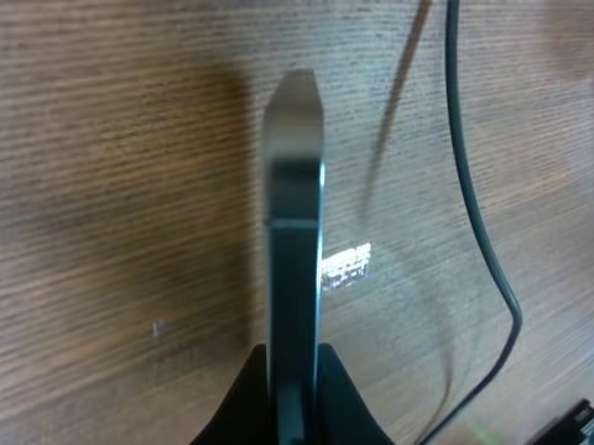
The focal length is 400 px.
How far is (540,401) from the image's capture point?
390 millimetres

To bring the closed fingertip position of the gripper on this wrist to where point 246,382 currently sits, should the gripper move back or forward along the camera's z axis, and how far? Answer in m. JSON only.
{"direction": "back", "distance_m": 0.023}

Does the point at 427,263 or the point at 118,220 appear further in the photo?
the point at 427,263

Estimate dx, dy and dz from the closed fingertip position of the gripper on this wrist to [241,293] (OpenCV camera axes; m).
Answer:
(-0.018, -0.009, 0.047)

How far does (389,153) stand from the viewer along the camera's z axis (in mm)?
153

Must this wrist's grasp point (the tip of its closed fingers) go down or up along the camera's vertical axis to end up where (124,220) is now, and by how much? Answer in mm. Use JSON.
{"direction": "up", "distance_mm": 35}

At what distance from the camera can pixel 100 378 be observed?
4.97 inches

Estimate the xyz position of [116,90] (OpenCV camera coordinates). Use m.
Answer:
(-0.044, -0.032, 0.098)

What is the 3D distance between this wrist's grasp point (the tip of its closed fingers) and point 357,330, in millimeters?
97

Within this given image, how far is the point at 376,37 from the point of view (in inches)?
5.14

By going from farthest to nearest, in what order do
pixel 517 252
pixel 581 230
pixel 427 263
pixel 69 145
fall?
pixel 581 230
pixel 517 252
pixel 427 263
pixel 69 145

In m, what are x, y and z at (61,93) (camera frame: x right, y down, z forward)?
(-0.054, -0.030, 0.092)

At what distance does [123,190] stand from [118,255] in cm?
1.9

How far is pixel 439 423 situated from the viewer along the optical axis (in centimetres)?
28.0

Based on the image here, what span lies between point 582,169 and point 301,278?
25.9cm

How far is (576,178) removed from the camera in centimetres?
24.3

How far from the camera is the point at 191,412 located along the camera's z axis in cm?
15.2

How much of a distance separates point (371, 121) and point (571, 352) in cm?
37.2

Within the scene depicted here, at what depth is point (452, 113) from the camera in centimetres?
15.6

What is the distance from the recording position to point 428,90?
15.1cm

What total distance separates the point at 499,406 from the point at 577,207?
0.179 metres

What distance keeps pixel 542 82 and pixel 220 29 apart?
15.9 centimetres

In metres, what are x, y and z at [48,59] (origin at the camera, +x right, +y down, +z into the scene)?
(-0.055, -0.036, 0.088)

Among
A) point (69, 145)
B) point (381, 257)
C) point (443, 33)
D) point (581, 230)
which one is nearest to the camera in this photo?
point (69, 145)

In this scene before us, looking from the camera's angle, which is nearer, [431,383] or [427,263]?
[427,263]

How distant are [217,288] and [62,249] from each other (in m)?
0.049
